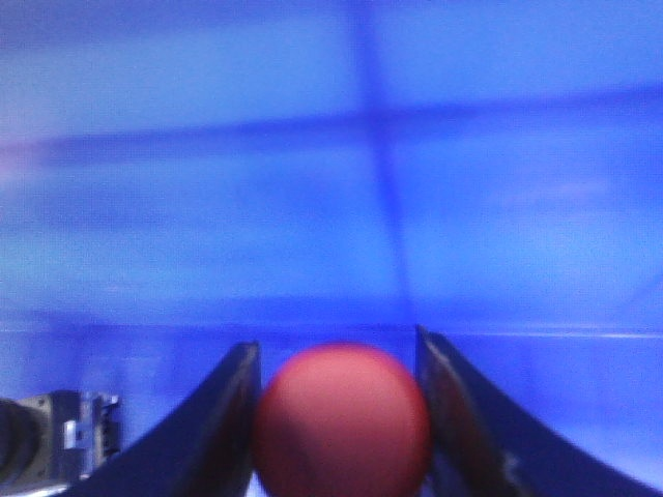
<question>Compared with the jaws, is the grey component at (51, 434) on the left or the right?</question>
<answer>left</answer>
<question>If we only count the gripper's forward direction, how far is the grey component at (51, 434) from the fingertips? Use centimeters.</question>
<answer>2.1 cm</answer>
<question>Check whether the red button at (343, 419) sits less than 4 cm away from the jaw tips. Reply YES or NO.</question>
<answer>YES</answer>
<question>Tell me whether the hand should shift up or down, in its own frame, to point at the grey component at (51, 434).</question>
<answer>down</answer>
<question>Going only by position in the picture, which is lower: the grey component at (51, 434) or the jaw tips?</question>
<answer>the grey component at (51, 434)</answer>
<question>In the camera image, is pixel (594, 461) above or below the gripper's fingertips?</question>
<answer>below</answer>
